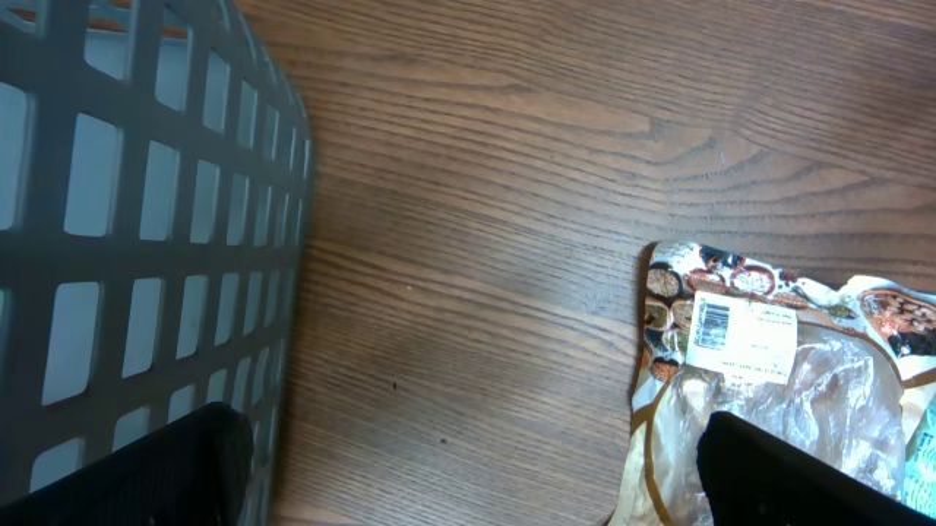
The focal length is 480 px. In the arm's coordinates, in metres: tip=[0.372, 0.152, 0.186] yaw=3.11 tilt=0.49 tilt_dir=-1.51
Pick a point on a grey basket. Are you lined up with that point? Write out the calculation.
Grey basket: at (157, 145)
Spot straight below the gripper: (484, 329)
Gap right in the image ≈ -0.090 m
Gap up in the image ≈ 0.068 m
Image right, in the arm's axes = (cos(yaw), sin(yaw)) = (cos(3.11), sin(3.11)) = (-1.000, 0.032)
Image up, in the arm's axes = (-sin(yaw), cos(yaw)) = (-0.032, -1.000)
Move = gap right · image right + gap up · image up = -0.090 · (-1.000, 0.032) + 0.068 · (-0.032, -1.000) = (0.088, -0.071) m
Target = tip + move = (0.372, 0.152) + (0.088, -0.071) = (0.460, 0.081) m
Length of the move = √(0.088² + (-0.071)²) = 0.113 m
Lined up (within 0.02 m)? 0.113 ≥ 0.02, so no
